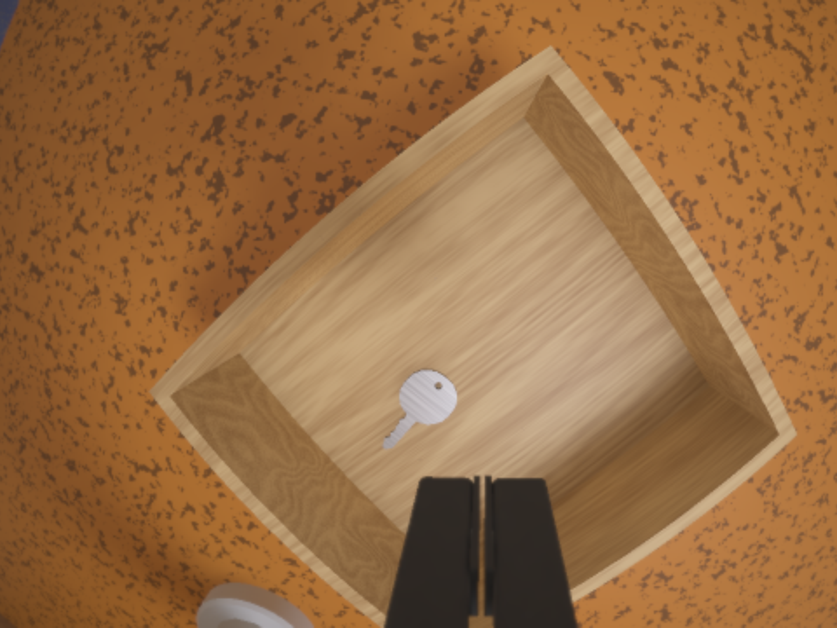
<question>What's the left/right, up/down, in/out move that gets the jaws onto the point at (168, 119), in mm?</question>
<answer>174 millimeters left, then 134 millimeters up, then 121 millimeters forward</answer>
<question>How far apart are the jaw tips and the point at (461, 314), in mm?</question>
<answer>127 millimeters</answer>
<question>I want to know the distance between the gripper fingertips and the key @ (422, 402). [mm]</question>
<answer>125 millimeters</answer>
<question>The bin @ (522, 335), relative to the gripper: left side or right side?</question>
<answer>Right</answer>
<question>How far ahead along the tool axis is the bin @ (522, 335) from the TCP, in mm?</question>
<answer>125 millimeters</answer>
